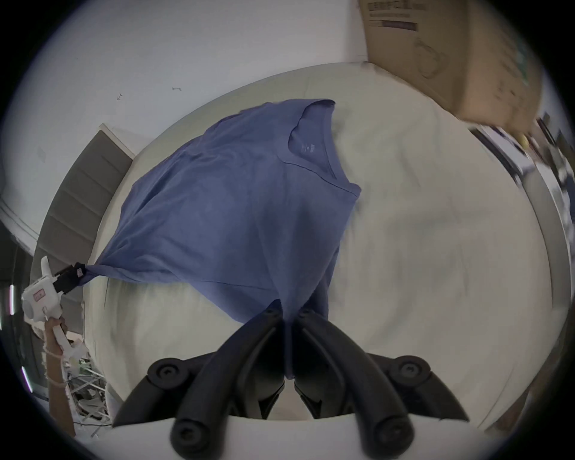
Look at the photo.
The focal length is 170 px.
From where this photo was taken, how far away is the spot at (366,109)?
approximately 25.7 cm
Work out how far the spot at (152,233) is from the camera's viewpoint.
approximately 25.0 cm
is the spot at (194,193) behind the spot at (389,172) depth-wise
yes
